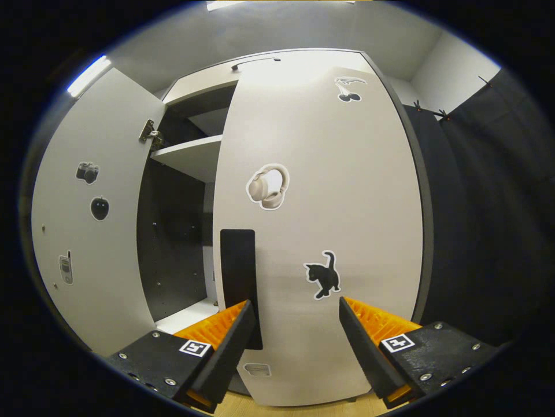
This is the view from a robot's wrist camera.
Please report the distance between the lens and the point at (392, 151).
19 cm.
Report the depth value at the point at (179, 98).
32 cm.
How far does the camera sit from the point at (282, 91)?
24 cm.
Estimate the camera's range to the point at (176, 211).
44 cm.
Estimate the distance between the camera and the point at (140, 210).
31 cm.
Tell me the distance from the viewpoint to the point at (333, 93).
22 cm.
What's the z-distance of the point at (161, 126) from the camera?
34 cm.
